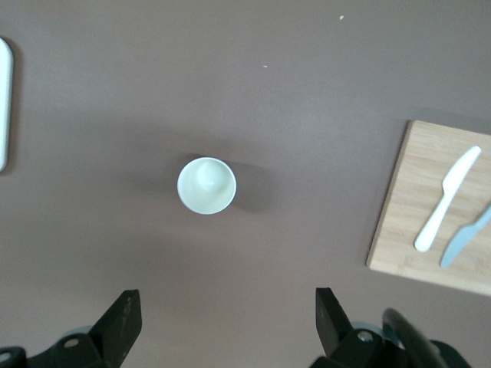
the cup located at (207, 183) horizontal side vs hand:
left
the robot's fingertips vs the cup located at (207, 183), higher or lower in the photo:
lower
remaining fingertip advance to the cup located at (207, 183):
30.0 centimeters
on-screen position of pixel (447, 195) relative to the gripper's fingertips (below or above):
above
